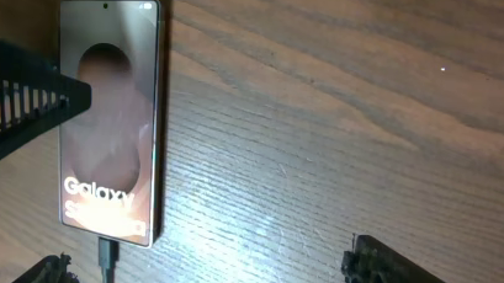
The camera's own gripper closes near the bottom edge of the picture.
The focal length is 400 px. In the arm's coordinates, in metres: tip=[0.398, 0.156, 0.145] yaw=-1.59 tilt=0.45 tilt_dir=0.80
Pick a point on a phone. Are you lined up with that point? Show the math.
Phone: pixel (109, 28)
Where the gripper would land: (281, 162)
Offset right in the picture: about -0.107 m
Offset up in the picture: about 0.079 m
Picture right, in the arm's axes = (cos(yaw), sin(yaw)) = (cos(-1.59), sin(-1.59)) = (-0.019, -1.000)
Picture up, in the arm's axes = (-sin(yaw), cos(yaw)) = (1.000, -0.019)
Move = offset right * picture right + offset up * picture up = -0.107 * (-0.019, -1.000) + 0.079 * (1.000, -0.019) = (0.081, 0.105) m
Target = tip + move = (0.398, 0.156) + (0.081, 0.105) = (0.479, 0.261) m
Distance to move = sqrt(0.081^2 + 0.105^2) = 0.133 m
Lined up (within 0.02 m)? 0.133 >= 0.02, so no
